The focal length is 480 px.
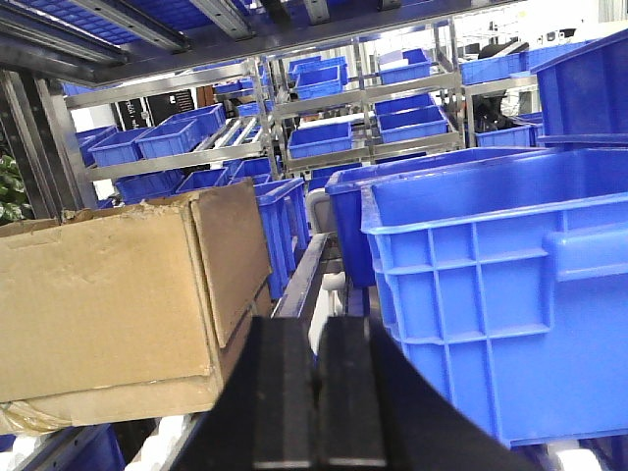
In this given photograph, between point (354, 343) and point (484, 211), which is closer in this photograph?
point (354, 343)

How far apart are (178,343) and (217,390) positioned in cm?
5.5

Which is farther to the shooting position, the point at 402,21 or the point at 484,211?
the point at 402,21

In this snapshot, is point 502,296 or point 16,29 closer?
point 502,296

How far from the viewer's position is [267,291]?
0.69 m

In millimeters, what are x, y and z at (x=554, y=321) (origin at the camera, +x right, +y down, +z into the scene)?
(152, 63, 308)

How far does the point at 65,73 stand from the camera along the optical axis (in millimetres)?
908

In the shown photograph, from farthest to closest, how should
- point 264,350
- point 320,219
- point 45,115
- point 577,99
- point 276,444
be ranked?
point 320,219 > point 45,115 > point 577,99 > point 264,350 > point 276,444

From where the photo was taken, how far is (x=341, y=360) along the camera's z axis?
96 millimetres

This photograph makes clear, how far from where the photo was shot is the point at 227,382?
0.296ft

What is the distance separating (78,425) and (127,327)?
114 mm

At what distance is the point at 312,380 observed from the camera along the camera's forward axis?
9.1 centimetres

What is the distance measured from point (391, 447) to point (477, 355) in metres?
0.27

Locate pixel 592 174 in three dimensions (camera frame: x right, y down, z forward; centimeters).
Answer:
(37.1, -6.3, 65.3)

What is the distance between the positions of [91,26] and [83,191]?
312mm

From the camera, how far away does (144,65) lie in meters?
0.96

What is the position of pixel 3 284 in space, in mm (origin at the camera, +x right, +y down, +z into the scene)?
(-269, 55, 424)

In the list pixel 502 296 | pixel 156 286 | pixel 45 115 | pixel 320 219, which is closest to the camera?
pixel 502 296

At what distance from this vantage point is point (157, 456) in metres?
0.39

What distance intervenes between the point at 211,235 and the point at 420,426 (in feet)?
1.27

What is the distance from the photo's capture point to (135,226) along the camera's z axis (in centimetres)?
40.5

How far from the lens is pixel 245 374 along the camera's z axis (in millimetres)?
92

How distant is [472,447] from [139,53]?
1.03 meters
